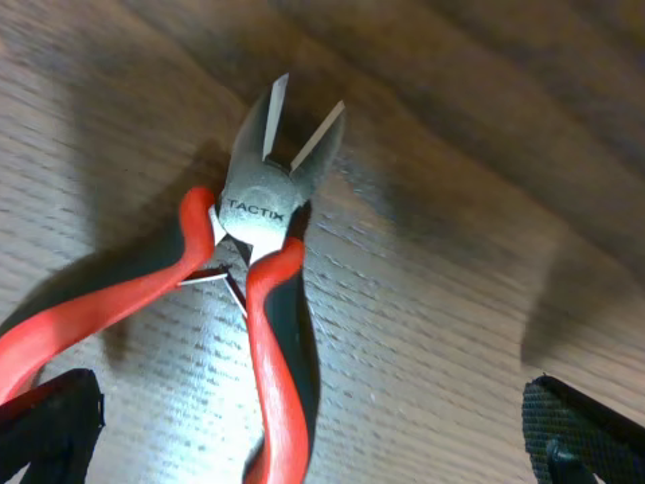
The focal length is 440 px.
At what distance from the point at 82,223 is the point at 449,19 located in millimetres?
80

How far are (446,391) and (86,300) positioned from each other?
84mm

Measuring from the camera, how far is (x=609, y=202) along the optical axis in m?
0.088

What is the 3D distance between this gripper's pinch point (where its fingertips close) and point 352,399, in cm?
1.7

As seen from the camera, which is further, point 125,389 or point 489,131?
point 125,389

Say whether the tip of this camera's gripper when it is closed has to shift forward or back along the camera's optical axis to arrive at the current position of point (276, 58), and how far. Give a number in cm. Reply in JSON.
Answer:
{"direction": "back", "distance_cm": 1.9}

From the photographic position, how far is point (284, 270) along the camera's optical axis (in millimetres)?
81

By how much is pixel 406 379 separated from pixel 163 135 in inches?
3.04

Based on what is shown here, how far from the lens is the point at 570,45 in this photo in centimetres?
7.6

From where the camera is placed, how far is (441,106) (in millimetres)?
80

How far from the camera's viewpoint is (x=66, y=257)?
91mm

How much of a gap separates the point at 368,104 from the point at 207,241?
0.127 ft

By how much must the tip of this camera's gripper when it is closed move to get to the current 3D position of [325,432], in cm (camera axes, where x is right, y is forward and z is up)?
(0.4, 1.7, -1.5)

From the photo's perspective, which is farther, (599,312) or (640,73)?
(599,312)

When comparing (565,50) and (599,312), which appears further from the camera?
(599,312)

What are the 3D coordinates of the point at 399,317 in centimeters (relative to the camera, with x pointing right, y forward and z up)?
(1.7, 9.9, -1.7)

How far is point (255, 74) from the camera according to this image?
77 millimetres

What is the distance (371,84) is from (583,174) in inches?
1.79

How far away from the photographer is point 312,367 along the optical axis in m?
0.104

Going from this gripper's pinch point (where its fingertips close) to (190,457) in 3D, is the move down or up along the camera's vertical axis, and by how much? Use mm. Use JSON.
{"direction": "down", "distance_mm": 24}

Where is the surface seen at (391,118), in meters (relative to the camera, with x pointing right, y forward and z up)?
(0.013, 0.081, 0.023)

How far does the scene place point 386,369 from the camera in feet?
0.342

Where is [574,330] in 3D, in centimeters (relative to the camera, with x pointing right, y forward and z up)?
(5.8, 10.1, -2.0)

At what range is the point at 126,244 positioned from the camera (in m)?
0.090

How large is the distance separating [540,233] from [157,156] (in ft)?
0.257
